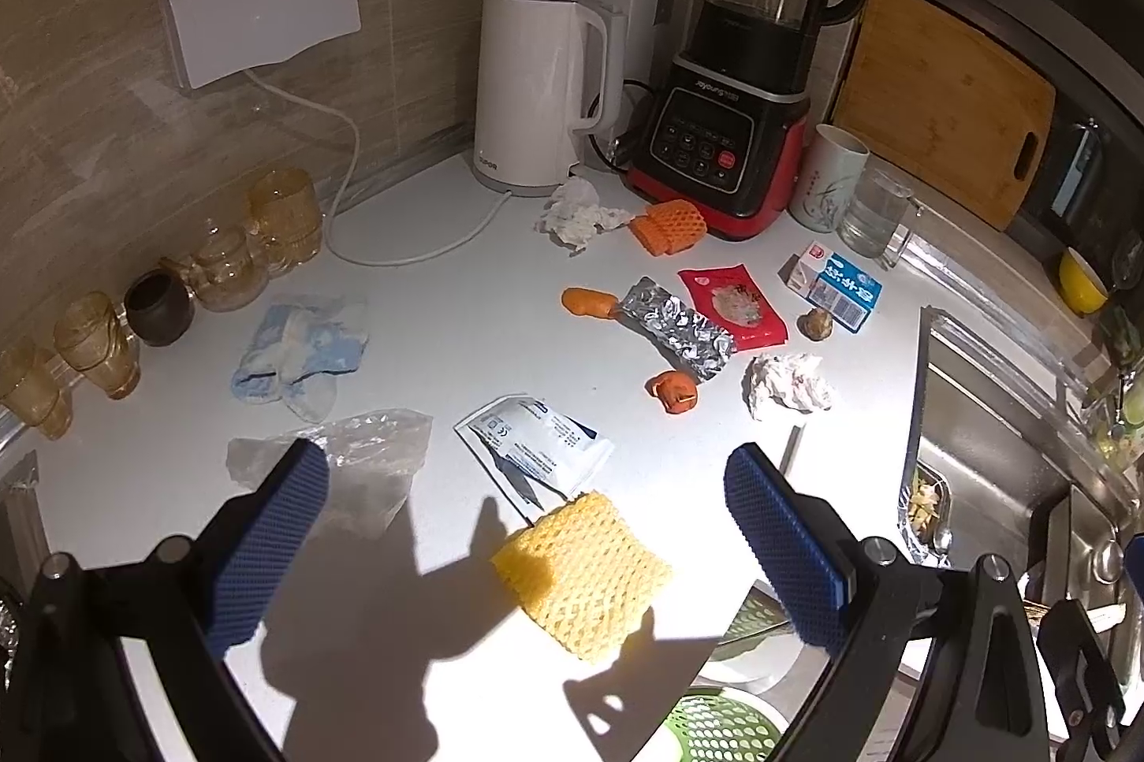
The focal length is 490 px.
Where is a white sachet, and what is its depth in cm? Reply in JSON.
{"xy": [534, 447], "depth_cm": 32.8}
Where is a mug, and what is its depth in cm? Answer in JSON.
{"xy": [829, 180], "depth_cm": 53.4}
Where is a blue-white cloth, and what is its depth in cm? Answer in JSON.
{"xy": [301, 357], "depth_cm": 35.9}
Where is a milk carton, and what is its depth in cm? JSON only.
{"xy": [837, 286], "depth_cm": 45.0}
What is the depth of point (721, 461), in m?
0.35
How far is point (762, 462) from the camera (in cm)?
9.4
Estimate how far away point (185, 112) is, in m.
0.34
